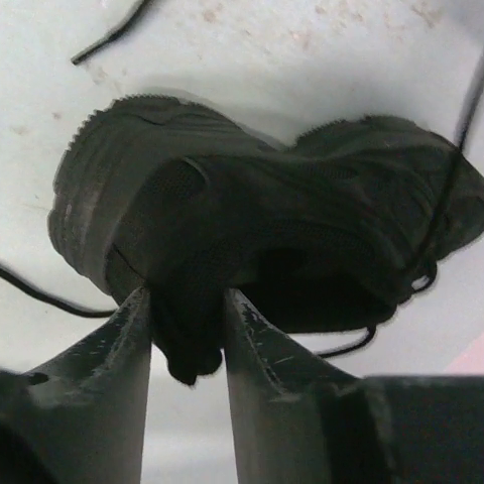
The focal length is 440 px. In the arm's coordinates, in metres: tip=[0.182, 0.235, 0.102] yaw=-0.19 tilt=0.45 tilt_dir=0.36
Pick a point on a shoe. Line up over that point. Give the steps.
Shoe: at (198, 212)
Going straight down, the gripper lands at: (186, 294)
Gap right in the picture ≈ 0.011 m
Gap up in the picture ≈ 0.021 m
Picture right, in the arm's axes = (cos(yaw), sin(yaw)) = (cos(-0.19), sin(-0.19)) = (0.982, -0.189)
Picture up, in the arm's axes = (-sin(yaw), cos(yaw)) = (0.189, 0.982)
Move = gap right × picture right + gap up × picture up = 0.011 × (0.982, -0.189) + 0.021 × (0.189, 0.982) = (0.015, 0.019) m
Target = tip + move = (0.182, 0.235) + (0.015, 0.019) = (0.197, 0.254) m
Length of the move = √(0.015² + 0.019²) = 0.024 m
Lined up before moving (within 0.02 m)? 0.024 ≥ 0.02, so no
